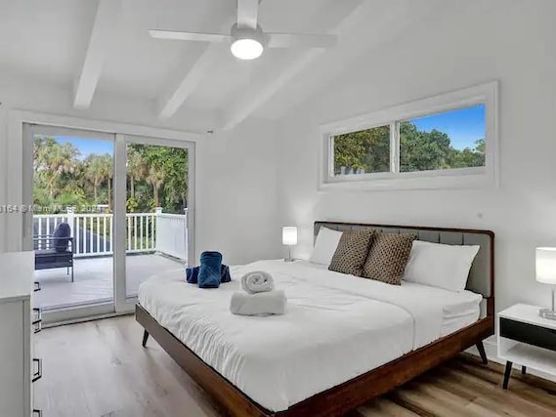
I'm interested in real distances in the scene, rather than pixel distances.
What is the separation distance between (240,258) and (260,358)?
3482 millimetres

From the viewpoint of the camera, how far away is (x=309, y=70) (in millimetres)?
4423

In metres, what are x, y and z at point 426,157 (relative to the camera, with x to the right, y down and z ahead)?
(1.49, -0.51, 3.77)

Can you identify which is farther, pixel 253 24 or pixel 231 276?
pixel 231 276

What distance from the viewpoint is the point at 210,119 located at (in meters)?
4.93

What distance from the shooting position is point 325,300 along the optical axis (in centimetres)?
259

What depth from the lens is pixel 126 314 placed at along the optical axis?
14.1 feet

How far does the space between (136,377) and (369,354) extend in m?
1.71

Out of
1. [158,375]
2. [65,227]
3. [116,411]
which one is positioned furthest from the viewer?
[65,227]

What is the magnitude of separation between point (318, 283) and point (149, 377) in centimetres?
147

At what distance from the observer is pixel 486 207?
318 cm

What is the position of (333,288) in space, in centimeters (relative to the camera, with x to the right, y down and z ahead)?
(44, 64, 299)

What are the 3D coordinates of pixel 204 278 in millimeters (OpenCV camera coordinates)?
(-578, 555, 2975)

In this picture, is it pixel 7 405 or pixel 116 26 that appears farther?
pixel 116 26

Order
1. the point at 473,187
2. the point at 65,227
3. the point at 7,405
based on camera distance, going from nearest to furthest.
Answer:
the point at 7,405 → the point at 473,187 → the point at 65,227

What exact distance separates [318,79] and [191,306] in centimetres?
324

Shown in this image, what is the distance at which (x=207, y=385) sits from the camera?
211cm

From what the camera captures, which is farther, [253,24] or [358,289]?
[358,289]

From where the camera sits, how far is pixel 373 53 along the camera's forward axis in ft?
13.4

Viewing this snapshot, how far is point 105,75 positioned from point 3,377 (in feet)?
11.0

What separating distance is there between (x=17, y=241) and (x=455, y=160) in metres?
4.29

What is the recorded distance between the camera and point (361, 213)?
14.0ft

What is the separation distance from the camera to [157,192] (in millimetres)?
4588
